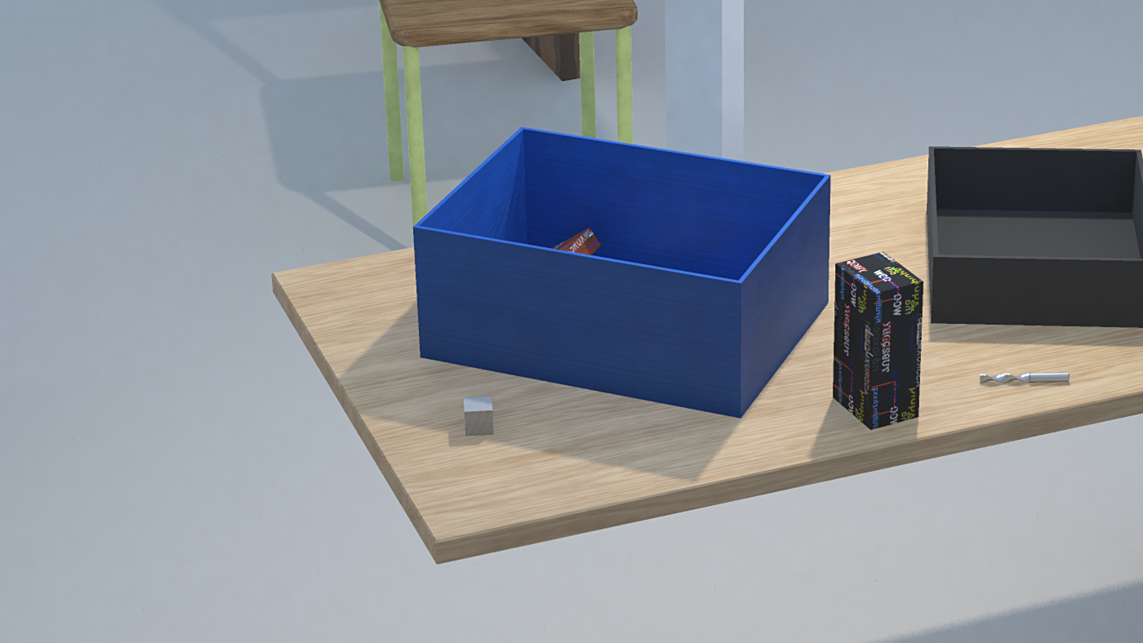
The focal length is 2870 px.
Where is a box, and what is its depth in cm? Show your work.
Position in the image: (877, 339)
Endpoints: (876, 428), (879, 253)
Size in pixels = √((879 - 876)² + (428 - 253)²) = 175 px
Physical size ≈ 19.4 cm
Depth = focal length · physical size / size in pixels = 2870 · 19.4 / 175 = 318.2 cm
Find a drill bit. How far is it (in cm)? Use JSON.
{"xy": [1028, 377], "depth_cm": 326.6}
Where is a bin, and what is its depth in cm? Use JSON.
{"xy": [1035, 223], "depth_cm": 362.8}
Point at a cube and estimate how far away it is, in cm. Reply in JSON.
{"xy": [478, 416], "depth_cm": 318.3}
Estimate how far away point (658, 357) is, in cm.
322.2
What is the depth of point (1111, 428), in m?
4.644
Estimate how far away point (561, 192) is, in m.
3.535
